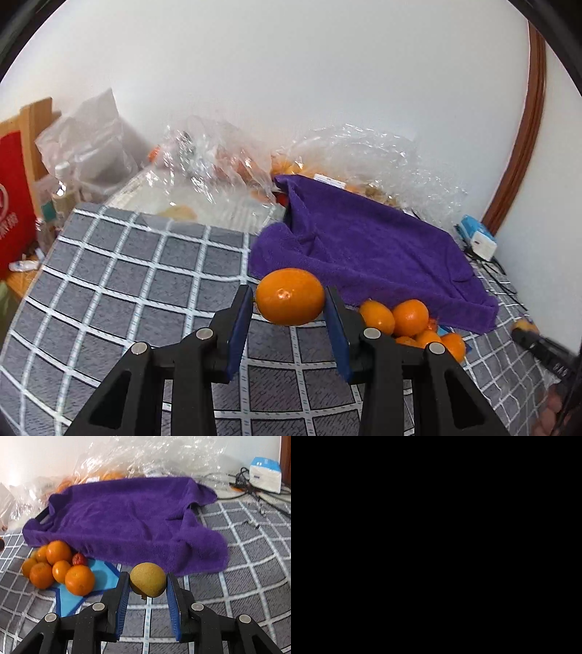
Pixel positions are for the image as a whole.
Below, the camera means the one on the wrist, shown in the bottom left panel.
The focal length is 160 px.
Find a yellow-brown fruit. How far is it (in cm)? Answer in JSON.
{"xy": [148, 579], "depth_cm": 10.6}
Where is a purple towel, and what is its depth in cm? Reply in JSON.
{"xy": [129, 520], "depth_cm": 27.2}
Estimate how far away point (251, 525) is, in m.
0.211
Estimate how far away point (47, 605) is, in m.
0.168
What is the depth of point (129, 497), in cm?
34.3
